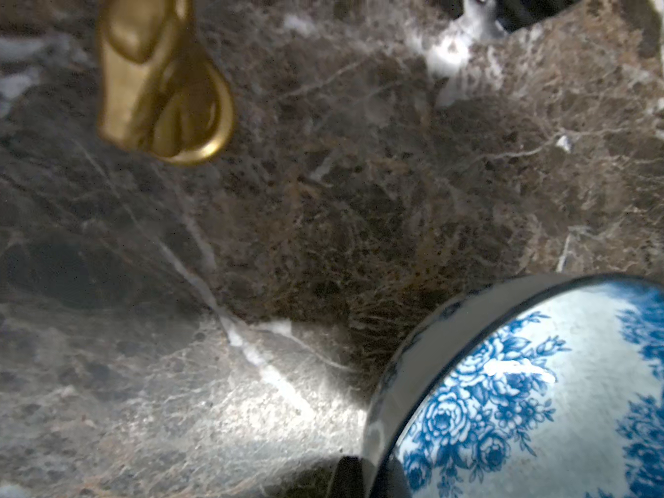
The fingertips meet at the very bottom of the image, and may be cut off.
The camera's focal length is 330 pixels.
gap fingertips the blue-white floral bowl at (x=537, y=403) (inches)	3
